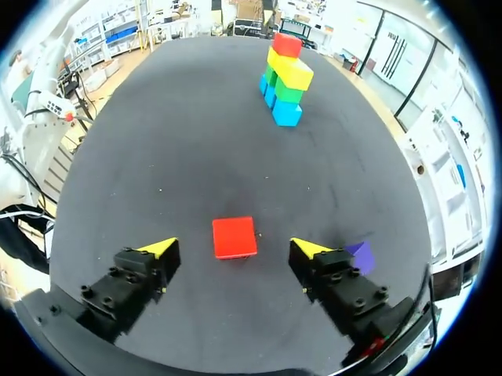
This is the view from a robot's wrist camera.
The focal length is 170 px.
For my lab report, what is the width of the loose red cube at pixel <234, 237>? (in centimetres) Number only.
3.1
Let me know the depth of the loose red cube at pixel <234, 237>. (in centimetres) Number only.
11.6
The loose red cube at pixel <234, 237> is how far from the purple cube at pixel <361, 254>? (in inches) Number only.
4.7
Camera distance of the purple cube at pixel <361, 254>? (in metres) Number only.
0.113
